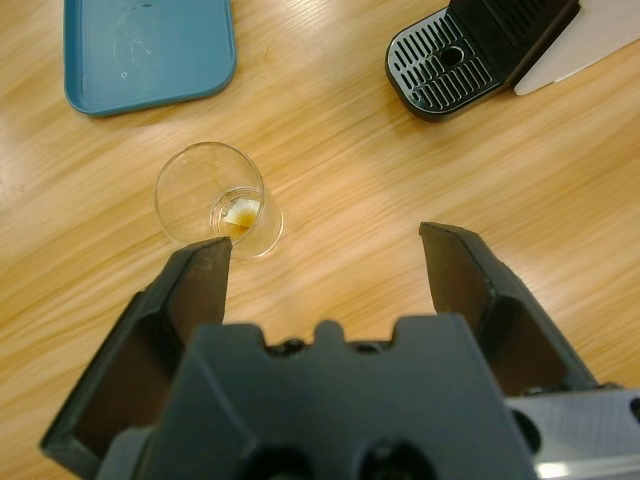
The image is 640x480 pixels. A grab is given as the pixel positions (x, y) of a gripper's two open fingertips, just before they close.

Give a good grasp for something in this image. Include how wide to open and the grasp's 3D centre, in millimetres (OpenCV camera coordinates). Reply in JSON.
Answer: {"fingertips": [[186, 258], [257, 155]], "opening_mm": 90, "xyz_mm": [-75, -38, 214]}

